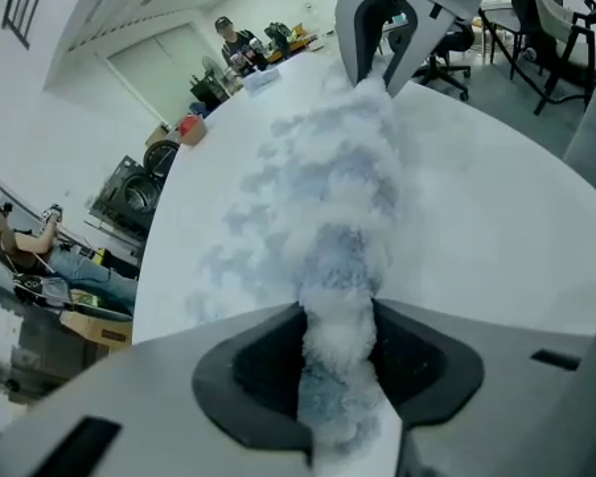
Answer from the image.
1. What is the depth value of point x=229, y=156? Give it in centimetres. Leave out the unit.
34.8
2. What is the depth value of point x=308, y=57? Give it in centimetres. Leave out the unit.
47.5
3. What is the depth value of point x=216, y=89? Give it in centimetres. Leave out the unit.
361.3
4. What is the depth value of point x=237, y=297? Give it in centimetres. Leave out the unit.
18.7
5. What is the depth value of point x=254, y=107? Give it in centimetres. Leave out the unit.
43.4
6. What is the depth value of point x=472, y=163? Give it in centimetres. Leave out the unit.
11.9
